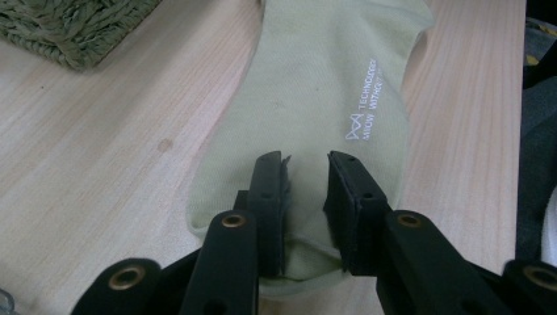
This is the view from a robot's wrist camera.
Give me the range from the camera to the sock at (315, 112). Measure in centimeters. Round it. About 11 cm.
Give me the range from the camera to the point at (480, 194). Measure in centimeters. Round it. It's roughly 13 cm from the lens.
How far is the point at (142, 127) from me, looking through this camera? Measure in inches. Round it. Estimated at 5 in.
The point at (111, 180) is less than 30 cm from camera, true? yes
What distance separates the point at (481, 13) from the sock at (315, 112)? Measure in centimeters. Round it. ~16 cm
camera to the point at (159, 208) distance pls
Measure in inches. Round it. Its depth is about 4 in.
